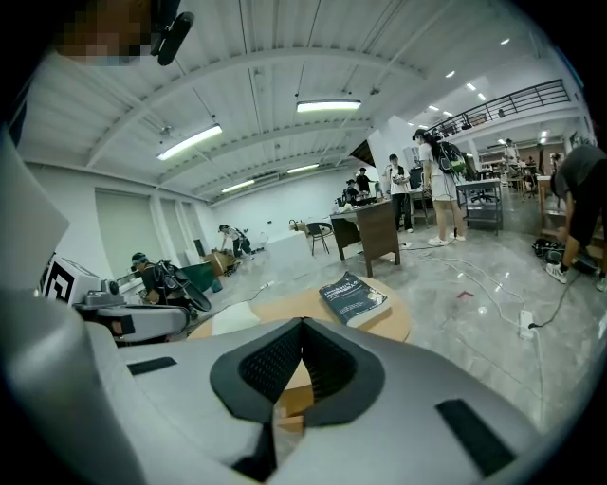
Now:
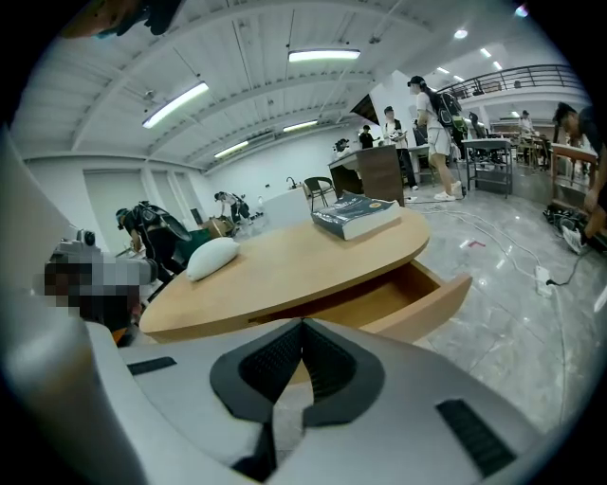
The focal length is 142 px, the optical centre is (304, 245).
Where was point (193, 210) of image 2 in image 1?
[196, 241]
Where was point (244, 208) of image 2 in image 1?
[246, 244]
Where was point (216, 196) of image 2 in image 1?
[220, 228]
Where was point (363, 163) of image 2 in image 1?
[362, 220]
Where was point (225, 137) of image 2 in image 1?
[232, 175]
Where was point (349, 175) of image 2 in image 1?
[348, 225]
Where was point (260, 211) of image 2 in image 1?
[261, 246]
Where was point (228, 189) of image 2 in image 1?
[232, 224]
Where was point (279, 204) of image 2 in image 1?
[281, 246]
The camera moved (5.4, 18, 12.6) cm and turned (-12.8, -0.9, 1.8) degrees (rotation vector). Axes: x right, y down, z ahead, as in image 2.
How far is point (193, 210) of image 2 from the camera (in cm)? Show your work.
Match in image 1: (196, 241)
Lens distortion: too large to triangulate
Estimated depth ≈ 367.3 cm
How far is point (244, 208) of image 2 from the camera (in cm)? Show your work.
Match in image 1: (246, 244)
Lens distortion: small
Corrected for the turn = (246, 244) rotated by (12.8, 0.9, -1.8) degrees = (247, 214)
Parallax in y = 214 − 208 = 6 px, too small to triangulate
Estimated depth ≈ 422.0 cm
